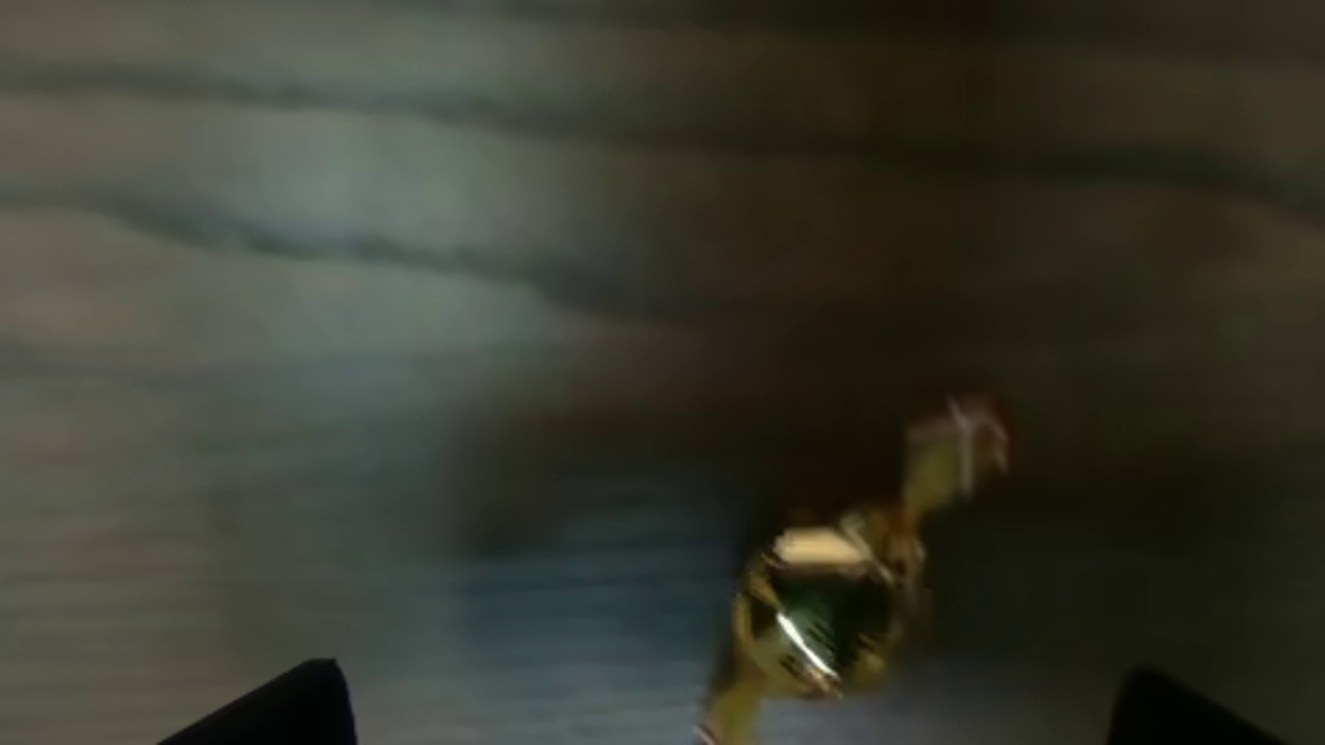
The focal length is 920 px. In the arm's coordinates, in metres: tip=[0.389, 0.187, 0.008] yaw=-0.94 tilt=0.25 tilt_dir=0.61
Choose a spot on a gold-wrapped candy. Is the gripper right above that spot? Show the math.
Gold-wrapped candy: pixel (829, 606)
Going straight down, the gripper lands at: (742, 612)
Error right in the image ≈ 0.010 m
Error up in the image ≈ 0.002 m
Image right, in the arm's axes = (cos(yaw), sin(yaw)) = (cos(-0.94), sin(-0.94)) = (0.590, -0.808)
Image up, in the arm's axes = (-sin(yaw), cos(yaw)) = (0.808, 0.590)
Move = error right × image right + error up × image up = 0.010 × (0.590, -0.808) + 0.002 × (0.808, 0.590) = (0.008, -0.007) m
Target = tip + move = (0.389, 0.187) + (0.008, -0.007) = (0.397, 0.180) m
Length of the move = √(0.008² + (-0.007)²) = 0.011 m
Lined up (within 0.02 m)? 0.011 < 0.02, so yes
